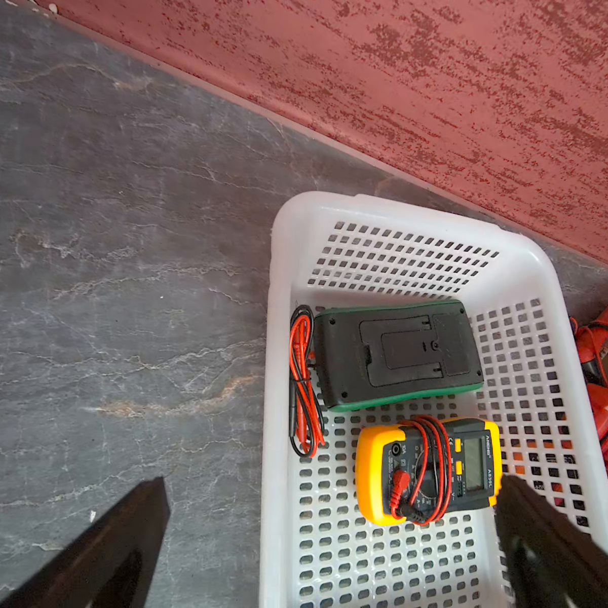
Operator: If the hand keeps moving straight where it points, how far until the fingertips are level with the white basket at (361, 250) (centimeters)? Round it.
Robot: around 21 centimeters
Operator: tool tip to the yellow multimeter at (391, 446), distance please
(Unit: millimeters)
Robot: around 178 millimeters
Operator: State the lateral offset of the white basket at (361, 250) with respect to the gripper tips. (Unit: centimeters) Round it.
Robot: right 3 centimeters
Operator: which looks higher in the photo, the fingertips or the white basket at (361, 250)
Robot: the white basket at (361, 250)
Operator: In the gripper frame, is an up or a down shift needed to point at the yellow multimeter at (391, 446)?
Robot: down
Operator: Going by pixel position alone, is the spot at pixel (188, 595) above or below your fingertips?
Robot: below
